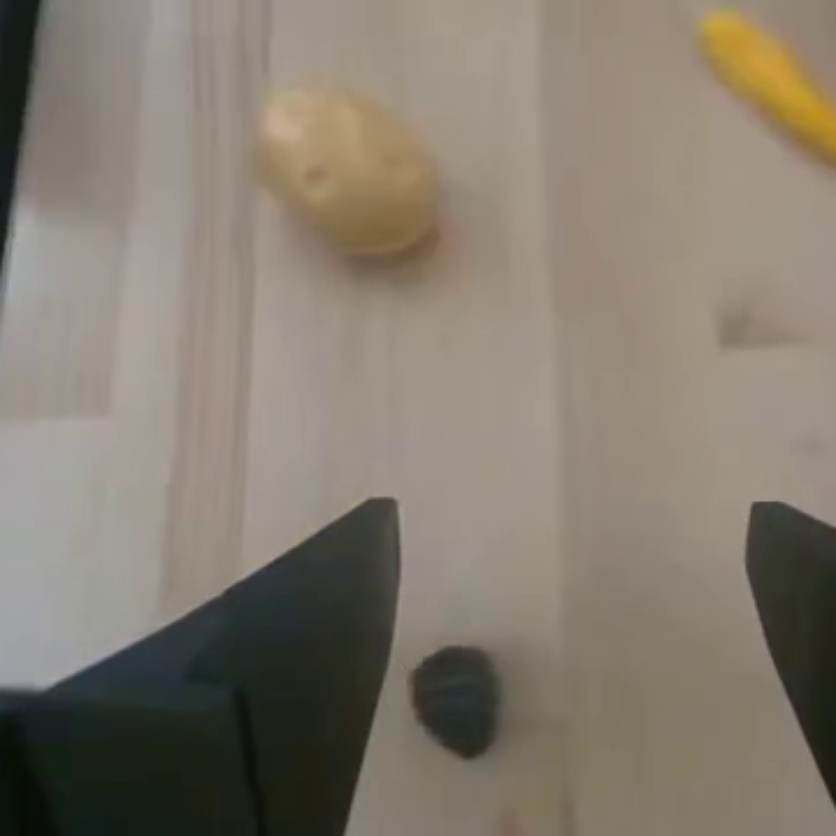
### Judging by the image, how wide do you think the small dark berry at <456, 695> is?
about 2.2 centimeters

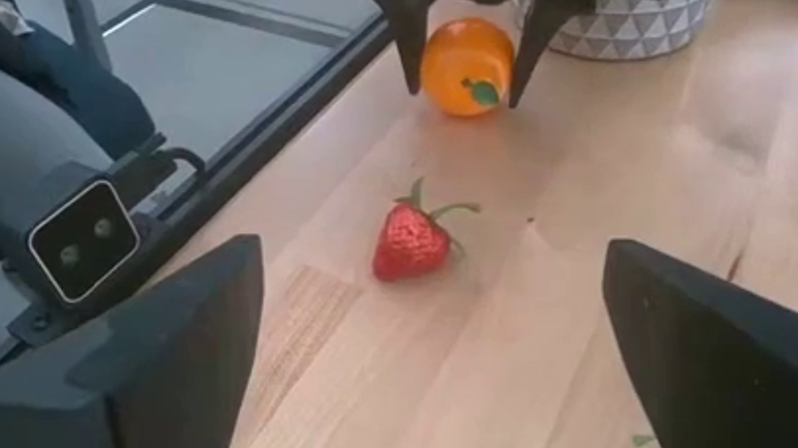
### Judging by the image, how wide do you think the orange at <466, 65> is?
about 4.9 centimeters

